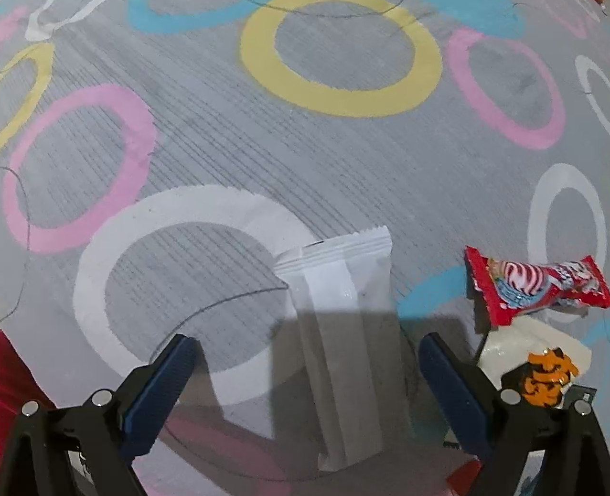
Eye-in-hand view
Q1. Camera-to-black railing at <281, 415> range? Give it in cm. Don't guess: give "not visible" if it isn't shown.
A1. not visible

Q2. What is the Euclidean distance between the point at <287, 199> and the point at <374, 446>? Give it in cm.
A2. Roughly 12.1 centimeters.

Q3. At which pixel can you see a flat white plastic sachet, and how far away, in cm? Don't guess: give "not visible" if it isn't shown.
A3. <342, 316>, 11.9 centimeters

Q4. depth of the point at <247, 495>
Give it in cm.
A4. Estimated at 11.4 centimeters.

